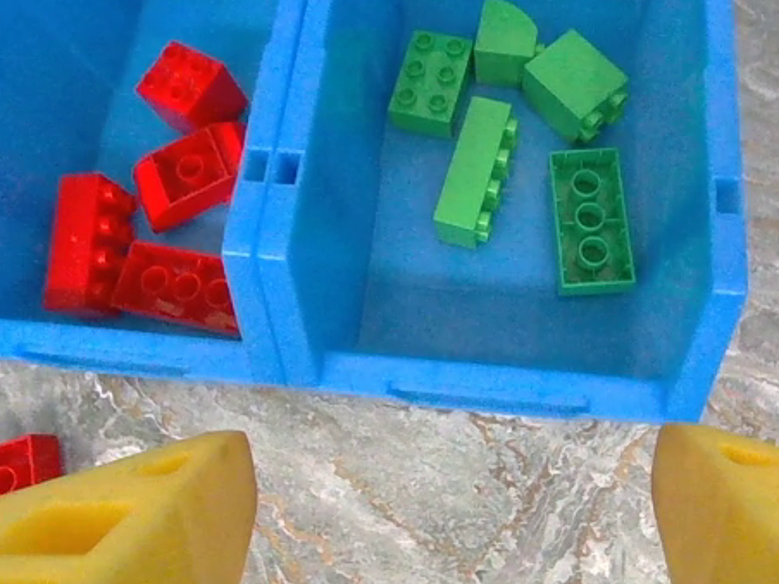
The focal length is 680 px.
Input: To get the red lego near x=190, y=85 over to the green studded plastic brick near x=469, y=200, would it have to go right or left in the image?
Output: Right.
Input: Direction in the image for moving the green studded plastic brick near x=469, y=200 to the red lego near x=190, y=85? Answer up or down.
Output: Up.
